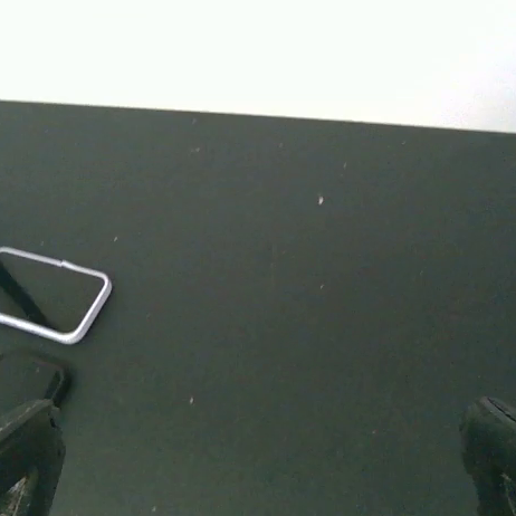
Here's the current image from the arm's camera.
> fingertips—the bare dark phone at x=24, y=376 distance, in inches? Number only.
14.5
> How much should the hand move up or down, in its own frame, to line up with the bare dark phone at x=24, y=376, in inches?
7.4 down
